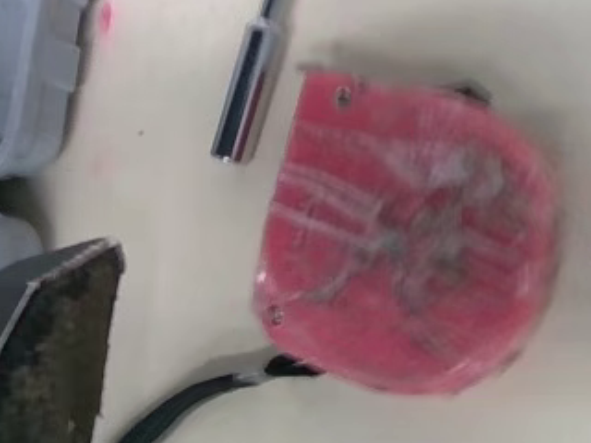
The surface at column 451, row 233 has a depth from the camera of 5.2 in.
Looking at the surface at column 313, row 144 and the surface at column 150, row 202, what sits nearer the lens is the surface at column 313, row 144.
In camera coordinates, the surface at column 490, row 157 has a depth of 5.1 in.
The surface at column 313, row 144 lies at a distance from the surface at column 451, row 233 of about 1.4 in.
Along the camera's viewing axis, the surface at column 516, row 377 is 5.2 in out.
